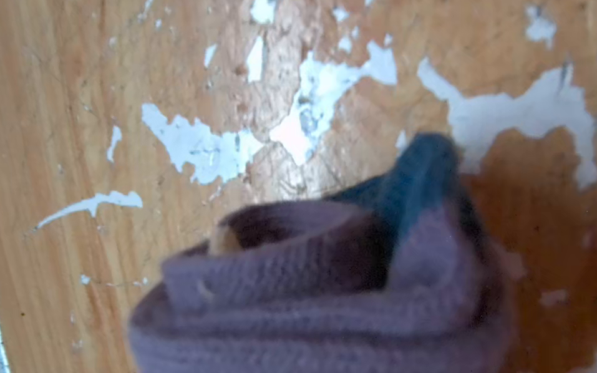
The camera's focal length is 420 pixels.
Input: What is the direct line distance between the scuffed wooden tabletop located at (x=86, y=80) and the spot at (x=554, y=324)?
Output: 5.3 in
Input: From where the camera sits, does the spot at (x=523, y=262) lie nearer than the scuffed wooden tabletop located at (x=86, y=80)? (yes/no)
Output: yes
Input: which one is more distant the spot at (x=554, y=324) or the spot at (x=203, y=102)
Output: the spot at (x=203, y=102)
Input: Estimate the distance that separates the spot at (x=51, y=27) and the spot at (x=398, y=24).
Output: 4.1 in
Input: From where this photo was taken, how far away is the spot at (x=506, y=172)?
Output: 3.2 in
Input: Checking: how far is the spot at (x=584, y=198) from my camera right now?
Output: 3.0 in
Input: Let me know the depth of the spot at (x=51, y=27).
Output: 5.3 in
